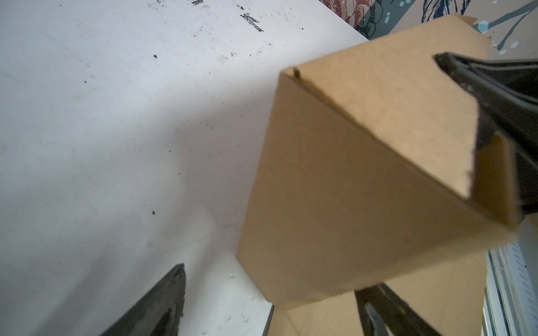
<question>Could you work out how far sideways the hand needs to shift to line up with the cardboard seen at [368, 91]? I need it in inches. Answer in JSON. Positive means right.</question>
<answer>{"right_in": 1.2}</answer>
